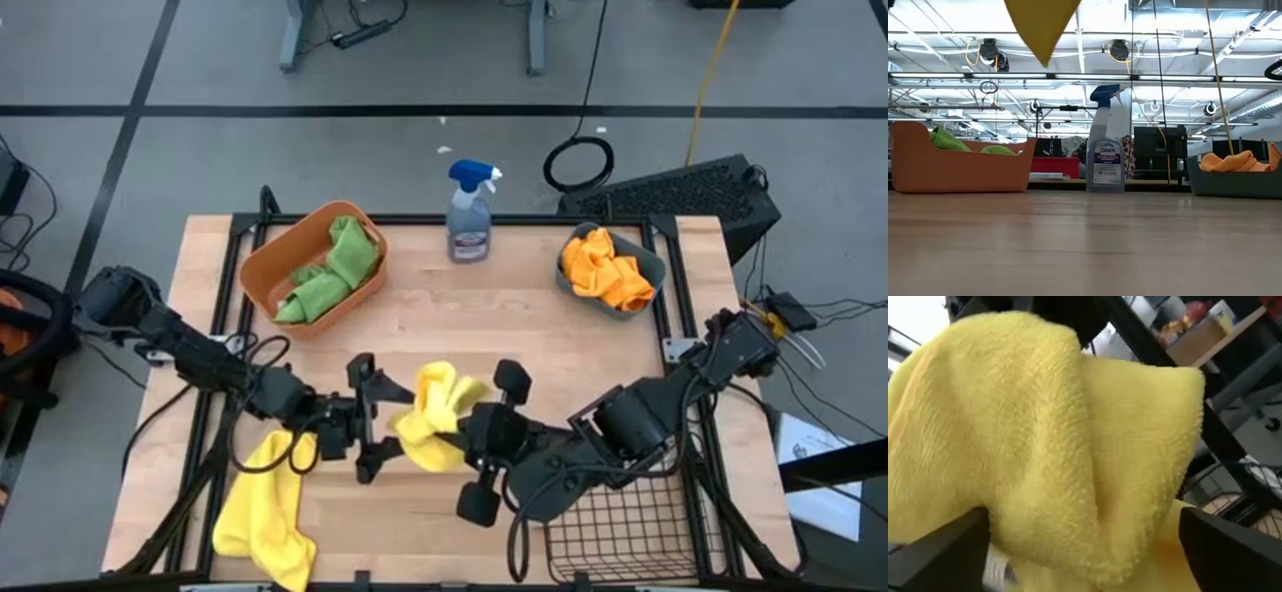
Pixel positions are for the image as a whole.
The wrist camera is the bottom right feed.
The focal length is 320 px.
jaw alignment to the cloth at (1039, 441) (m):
left: 0.017, up: 0.029
